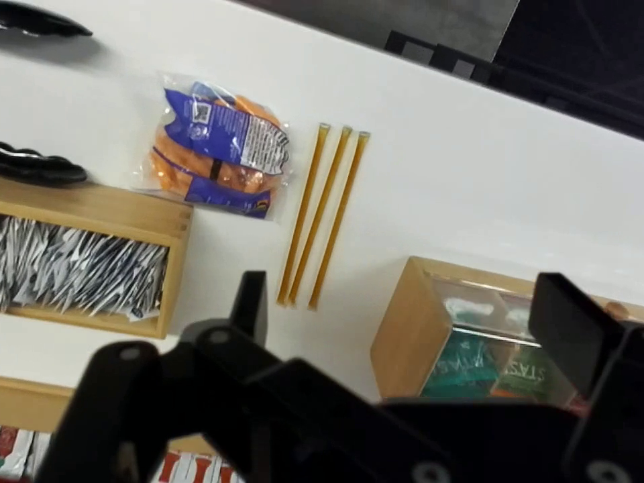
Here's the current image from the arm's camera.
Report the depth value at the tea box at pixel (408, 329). 0.402 meters
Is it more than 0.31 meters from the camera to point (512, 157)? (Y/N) Y
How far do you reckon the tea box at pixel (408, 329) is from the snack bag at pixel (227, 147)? 0.202 meters
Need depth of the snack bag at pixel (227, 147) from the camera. 0.343 meters
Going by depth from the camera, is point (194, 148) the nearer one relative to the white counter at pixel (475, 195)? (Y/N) Y
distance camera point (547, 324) 0.153 meters
